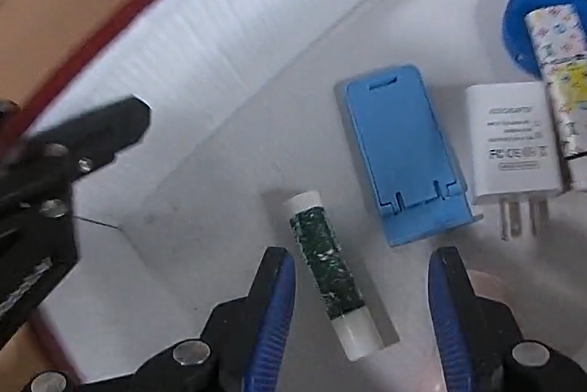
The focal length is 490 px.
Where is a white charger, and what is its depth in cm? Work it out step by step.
Pixel: (508, 117)
Edges: (509, 83), (520, 234)
Size in pixels = √((520 − 509)² + (234 − 83)²) = 151 px
True size ≈ 6.2 cm
Distance = focal length × true size / size in pixels = 490 × 6.2 / 151 = 20.1 cm
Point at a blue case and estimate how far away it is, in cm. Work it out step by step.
Pixel: (417, 181)
Edges: (382, 70), (433, 234)
Size in pixels = √((433 − 382)² + (234 − 70)²) = 172 px
True size ≈ 7.7 cm
Distance = focal length × true size / size in pixels = 490 × 7.7 / 172 = 21.9 cm
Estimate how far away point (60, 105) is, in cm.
13.7
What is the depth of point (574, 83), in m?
0.19
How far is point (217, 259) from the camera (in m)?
0.21
